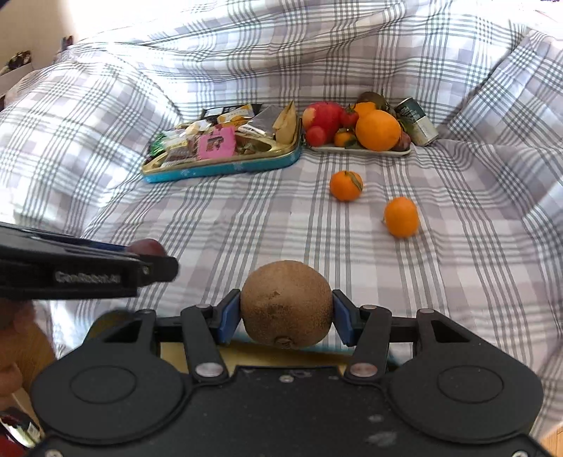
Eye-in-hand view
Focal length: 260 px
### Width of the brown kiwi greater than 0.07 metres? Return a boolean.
false

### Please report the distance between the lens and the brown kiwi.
The brown kiwi lies at roughly 0.112 metres from the camera.

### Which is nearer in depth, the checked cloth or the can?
Of the checked cloth and the can, the lower depth value goes to the checked cloth.

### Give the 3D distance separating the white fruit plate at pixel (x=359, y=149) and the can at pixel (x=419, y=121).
The estimated distance from the can to the white fruit plate is 0.155 metres.

